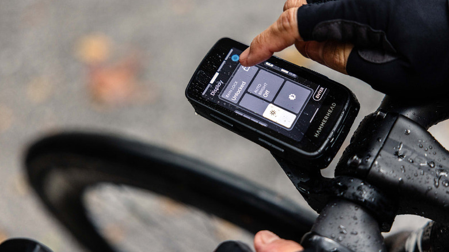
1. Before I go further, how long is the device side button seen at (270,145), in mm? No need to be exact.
It's about 17 millimeters long.
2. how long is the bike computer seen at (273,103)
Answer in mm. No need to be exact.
I'd put the bike computer seen at (273,103) at 101 millimeters.
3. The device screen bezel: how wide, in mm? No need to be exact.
About 47 millimeters.
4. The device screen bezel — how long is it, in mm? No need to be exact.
It comes to about 97 millimeters.
